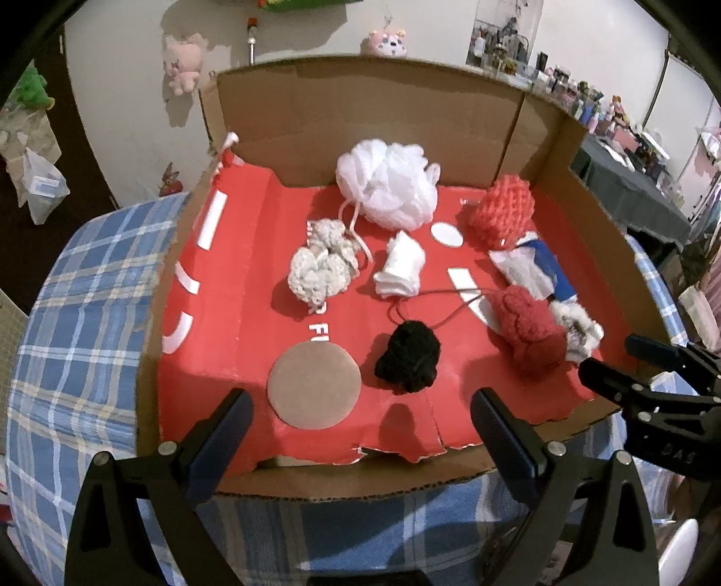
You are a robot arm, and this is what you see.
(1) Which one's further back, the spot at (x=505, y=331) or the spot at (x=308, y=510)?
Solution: The spot at (x=505, y=331) is more distant.
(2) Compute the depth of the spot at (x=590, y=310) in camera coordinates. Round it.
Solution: The camera is 20 centimeters from the spot at (x=590, y=310).
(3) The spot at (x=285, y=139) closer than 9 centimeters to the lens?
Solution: No
